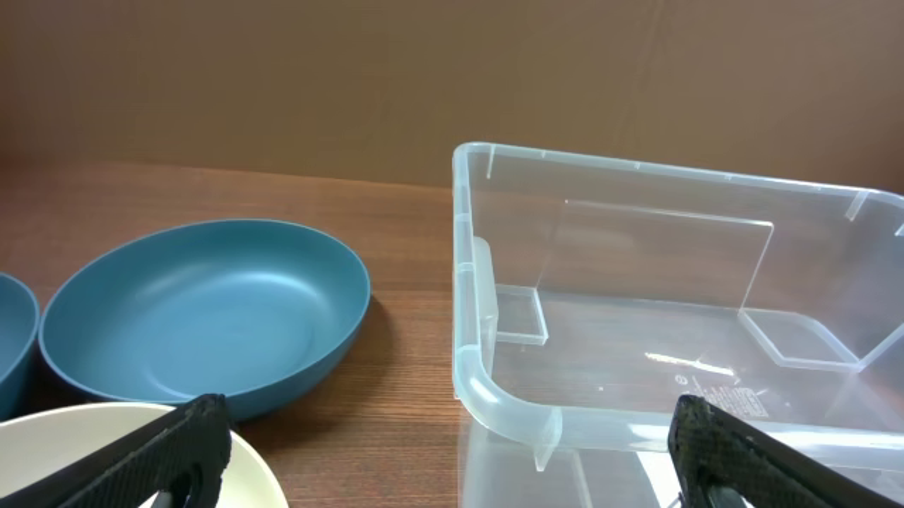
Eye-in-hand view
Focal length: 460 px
### Is there more horizontal room between the container at (x=664, y=281) and the left edge of the photo than between it and the right edge?
a: no
b: yes
b

### If I flick the container at (x=664, y=281) sideways toward whichever left-or-right border of the image is farthest, does it go right or left?
a: left
b: right
a

